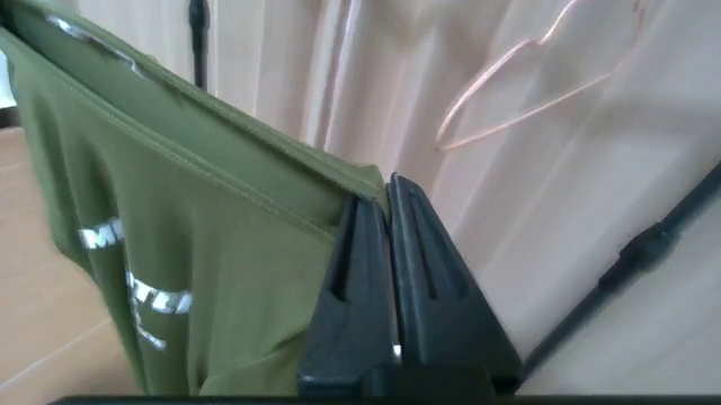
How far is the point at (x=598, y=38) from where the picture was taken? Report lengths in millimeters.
583 mm
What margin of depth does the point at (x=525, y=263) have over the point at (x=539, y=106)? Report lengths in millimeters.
200 mm
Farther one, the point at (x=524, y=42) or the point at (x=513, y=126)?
the point at (x=513, y=126)
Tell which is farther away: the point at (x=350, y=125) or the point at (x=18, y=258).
the point at (x=18, y=258)
